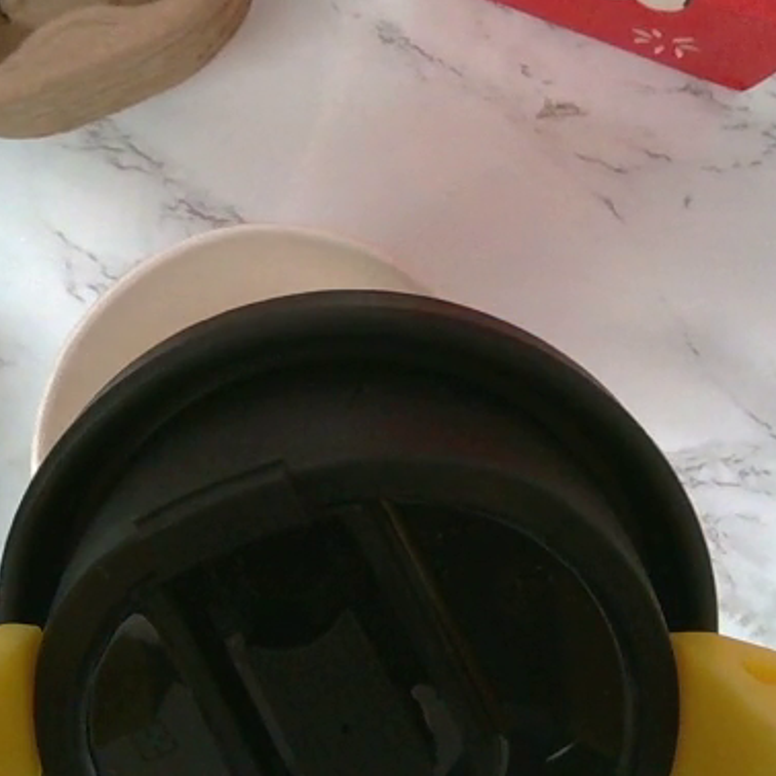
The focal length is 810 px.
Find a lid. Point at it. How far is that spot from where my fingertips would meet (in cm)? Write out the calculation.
Where the fingertips would meet: at (353, 671), depth ≈ 9.3 cm
Lid: at (356, 567), depth ≈ 7.9 cm
Forward = object depth − fingertip depth = 7.9 − 9.3 = -1.4 cm
Right of the fingertips ≈ 0.0 cm
Down from the fingertips ≈ -1.6 cm
Total distance = √(forward² + right² + down²) = √((-1.4)² + 0.0² + (-1.6)²) = 2.1 cm
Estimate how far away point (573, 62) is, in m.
0.252
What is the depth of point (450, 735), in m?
0.084
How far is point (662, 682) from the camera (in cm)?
8.4
